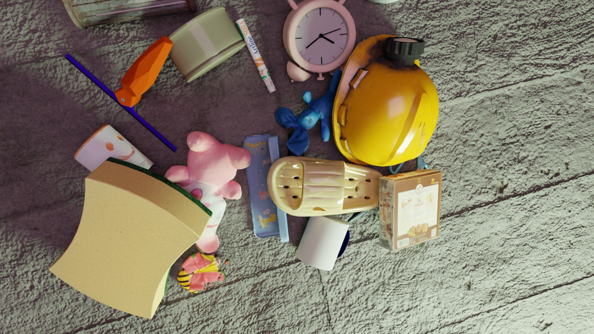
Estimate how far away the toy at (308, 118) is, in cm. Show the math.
Edges: (275, 118), (342, 73)
Actual size ≈ 15.2 cm
Size in the image = √((342 - 275)² + (118 - 73)²) = 81 px
Focal length ≈ 430 px
Distance = focal length · actual size / size in the image = 430 · 15.2 / 81 = 80.7 cm
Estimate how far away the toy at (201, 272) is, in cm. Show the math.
Edges: (178, 282), (220, 261)
Actual size ≈ 9.1 cm
Size in the image = √((220 - 178)² + (282 - 261)²) = 47 px
Distance = focal length · actual size / size in the image = 430 · 9.1 / 47 = 83.3 cm
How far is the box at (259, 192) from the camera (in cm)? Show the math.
Edges: (260, 134), (270, 236)
Actual size ≈ 19.9 cm
Size in the image = √((270 - 260)² + (236 - 134)²) = 102 px
Distance = focal length · actual size / size in the image = 430 · 19.9 / 102 = 83.9 cm
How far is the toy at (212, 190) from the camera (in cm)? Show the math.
Edges: (243, 148), (198, 249)
Actual size ≈ 20.6 cm
Size in the image = √((243 - 198)² + (249 - 148)²) = 111 px
Distance = focal length · actual size / size in the image = 430 · 20.6 / 111 = 79.8 cm
